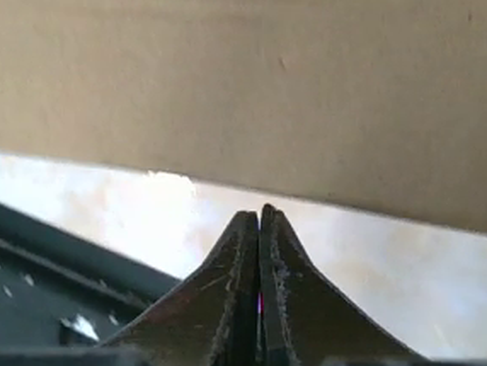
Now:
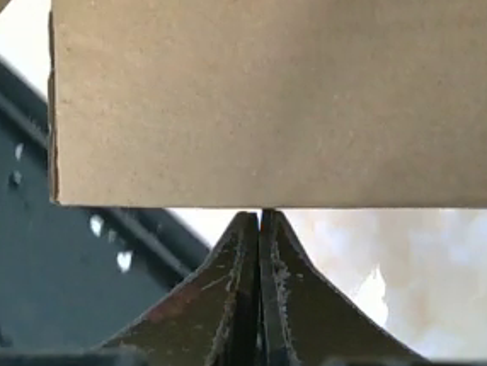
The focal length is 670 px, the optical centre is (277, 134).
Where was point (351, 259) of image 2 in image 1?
[117, 171]
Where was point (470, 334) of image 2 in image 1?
[220, 193]
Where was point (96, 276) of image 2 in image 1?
out of view
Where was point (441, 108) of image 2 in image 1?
out of view
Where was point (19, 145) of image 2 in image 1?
out of view
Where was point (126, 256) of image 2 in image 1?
out of view
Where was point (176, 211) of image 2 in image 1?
out of view
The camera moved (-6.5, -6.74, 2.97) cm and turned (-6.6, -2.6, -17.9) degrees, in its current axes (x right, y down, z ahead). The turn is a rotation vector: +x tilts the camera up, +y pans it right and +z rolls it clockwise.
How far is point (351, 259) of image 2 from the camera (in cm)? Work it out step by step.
Same point in image 1: (117, 171)
Lens distortion: small
Without the rotation = (117, 171) rotated by (6.6, 2.6, 17.9) degrees = (156, 49)
Shift in y = 49 - 259 = -210 px
Pixels from centre = 49 - 134 = -85 px
Depth = (focal length * move down - pixels from centre * move ahead) / shift = (670 * (-6.74) - (-85) * 2.97) / (-210) = (-4515.8 - (-252.45)) / (-210) = -4263.35 / (-210) = 20.3 cm
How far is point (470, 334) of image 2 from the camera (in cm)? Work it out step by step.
Same point in image 1: (220, 193)
Lens distortion: small
Without the rotation = (220, 193) rotated by (6.6, 2.6, 17.9) degrees = (247, 101)
Shift in y = 101 - 334 = -233 px
Pixels from centre = 101 - 134 = -33 px
Depth = (focal length * move down - pixels from centre * move ahead) / shift = (670 * (-6.74) - (-33) * 2.97) / (-233) = (-4515.8 - (-98.01)) / (-233) = -4417.79 / (-233) = 19.0 cm
